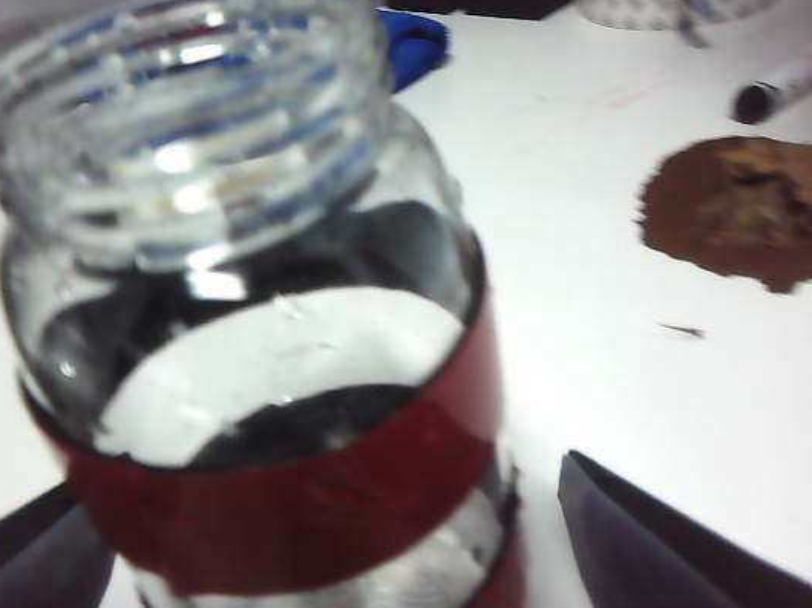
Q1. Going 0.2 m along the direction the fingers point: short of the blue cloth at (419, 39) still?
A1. Yes

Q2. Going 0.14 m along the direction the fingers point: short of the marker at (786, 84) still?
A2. Yes

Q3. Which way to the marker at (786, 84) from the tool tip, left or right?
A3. Right

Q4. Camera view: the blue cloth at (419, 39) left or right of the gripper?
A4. Right

